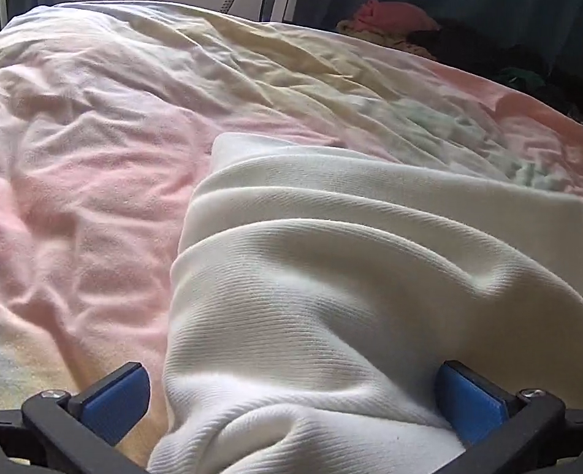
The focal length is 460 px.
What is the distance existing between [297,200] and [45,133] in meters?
0.245

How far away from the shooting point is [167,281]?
0.760ft

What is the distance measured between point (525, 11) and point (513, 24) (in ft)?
0.250

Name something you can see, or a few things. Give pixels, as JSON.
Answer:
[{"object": "white knit garment", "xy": [351, 285]}]

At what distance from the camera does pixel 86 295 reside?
208 millimetres

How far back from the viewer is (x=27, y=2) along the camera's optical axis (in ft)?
4.541

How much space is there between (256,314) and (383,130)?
0.387 meters

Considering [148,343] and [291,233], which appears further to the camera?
[148,343]

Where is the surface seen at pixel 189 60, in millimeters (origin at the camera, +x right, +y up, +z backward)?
(-113, 197, -472)

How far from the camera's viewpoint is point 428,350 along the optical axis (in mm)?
132

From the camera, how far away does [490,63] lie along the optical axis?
1.261 m

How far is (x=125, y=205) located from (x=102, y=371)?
0.110 m

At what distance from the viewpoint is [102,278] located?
21.7cm

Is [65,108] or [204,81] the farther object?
[204,81]

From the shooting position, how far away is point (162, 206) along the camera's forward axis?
0.886 ft

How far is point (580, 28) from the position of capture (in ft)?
4.715

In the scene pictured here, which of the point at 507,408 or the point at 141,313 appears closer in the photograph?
the point at 507,408

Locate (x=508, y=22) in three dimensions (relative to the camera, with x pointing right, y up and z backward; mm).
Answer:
(824, 826, -1465)
